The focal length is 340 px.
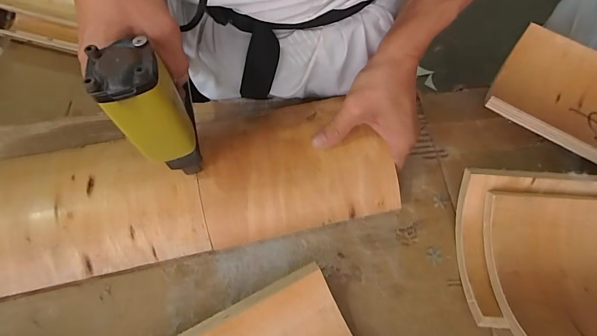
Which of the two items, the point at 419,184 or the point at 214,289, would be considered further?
the point at 419,184

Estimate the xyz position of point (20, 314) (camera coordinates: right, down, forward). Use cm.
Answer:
(-26.2, 13.8, 32.2)

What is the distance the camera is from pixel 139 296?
1.097 feet

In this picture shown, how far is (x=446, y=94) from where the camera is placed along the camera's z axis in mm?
452

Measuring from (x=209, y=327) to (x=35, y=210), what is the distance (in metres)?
0.200

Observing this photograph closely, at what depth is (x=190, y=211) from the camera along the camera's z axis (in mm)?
335

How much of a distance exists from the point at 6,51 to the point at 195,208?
1614 mm

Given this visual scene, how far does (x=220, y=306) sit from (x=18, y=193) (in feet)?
0.741

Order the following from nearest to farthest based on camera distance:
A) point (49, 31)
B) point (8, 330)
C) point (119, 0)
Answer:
point (119, 0), point (8, 330), point (49, 31)

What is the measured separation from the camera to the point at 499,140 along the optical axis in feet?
1.351

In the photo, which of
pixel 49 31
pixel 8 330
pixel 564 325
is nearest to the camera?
pixel 564 325

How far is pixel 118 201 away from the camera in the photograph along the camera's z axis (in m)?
0.331

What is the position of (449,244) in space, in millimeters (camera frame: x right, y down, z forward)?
(157, 79, 355)

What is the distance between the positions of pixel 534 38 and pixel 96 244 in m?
0.538

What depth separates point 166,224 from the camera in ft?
1.092

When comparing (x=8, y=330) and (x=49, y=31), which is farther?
(x=49, y=31)

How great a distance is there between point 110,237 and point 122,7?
207 mm

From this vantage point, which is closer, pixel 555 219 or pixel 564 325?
pixel 564 325

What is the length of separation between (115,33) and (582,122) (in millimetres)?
494

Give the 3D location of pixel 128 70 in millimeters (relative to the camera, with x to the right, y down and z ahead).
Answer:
(-106, -61, 213)

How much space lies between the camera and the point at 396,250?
353 mm

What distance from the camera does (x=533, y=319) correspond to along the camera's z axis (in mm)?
283

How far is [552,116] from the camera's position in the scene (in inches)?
15.94
